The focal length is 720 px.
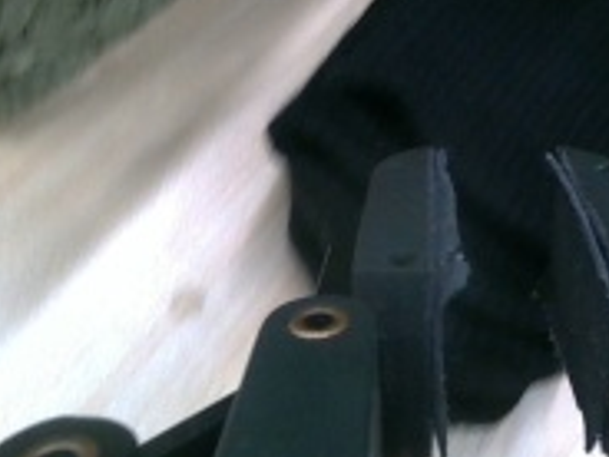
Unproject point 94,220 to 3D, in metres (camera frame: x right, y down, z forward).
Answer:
(-0.039, -0.002, 0.145)

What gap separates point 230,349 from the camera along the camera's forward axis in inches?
5.62

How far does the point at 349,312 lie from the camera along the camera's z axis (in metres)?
0.07

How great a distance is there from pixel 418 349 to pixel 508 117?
114 mm

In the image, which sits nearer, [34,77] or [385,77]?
[34,77]

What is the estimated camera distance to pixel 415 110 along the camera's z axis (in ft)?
0.55

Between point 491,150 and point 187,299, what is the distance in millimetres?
77

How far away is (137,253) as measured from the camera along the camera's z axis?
0.14m

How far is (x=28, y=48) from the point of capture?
0.439ft

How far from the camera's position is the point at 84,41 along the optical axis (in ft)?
0.49

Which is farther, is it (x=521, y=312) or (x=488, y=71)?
(x=488, y=71)

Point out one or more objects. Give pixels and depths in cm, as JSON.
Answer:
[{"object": "sock", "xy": [521, 64], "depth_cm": 18.2}]

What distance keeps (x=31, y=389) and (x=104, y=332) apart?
14 millimetres

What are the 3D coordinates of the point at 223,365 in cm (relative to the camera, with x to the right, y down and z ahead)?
(-1.4, 2.5, 14.2)

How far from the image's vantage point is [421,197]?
0.09 m

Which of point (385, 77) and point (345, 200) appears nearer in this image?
point (345, 200)

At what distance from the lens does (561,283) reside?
0.295 ft

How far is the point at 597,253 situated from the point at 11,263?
104 millimetres
